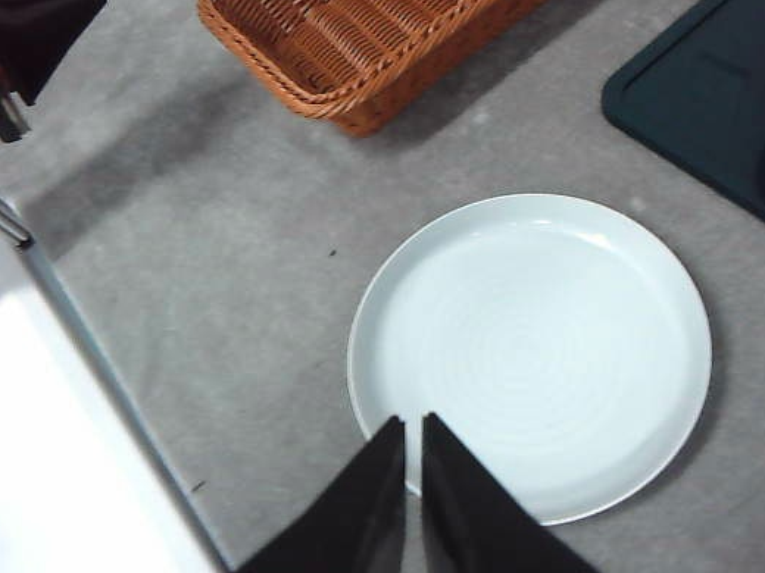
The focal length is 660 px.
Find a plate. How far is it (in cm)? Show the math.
Position in the image: (534, 319)
Opposite edges: (357, 311), (703, 395)
Span in pixels = √((703 − 357)² + (395 − 311)²) = 356 px
True span ≈ 18.4 cm
Depth = focal length × true span ÷ span in pixels = 660 × 18.4 ÷ 356 = 34.1 cm
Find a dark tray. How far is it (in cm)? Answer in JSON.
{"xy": [698, 96], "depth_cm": 40.7}
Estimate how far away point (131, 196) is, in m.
0.50
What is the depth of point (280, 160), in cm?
47.6
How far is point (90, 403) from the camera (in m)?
0.41
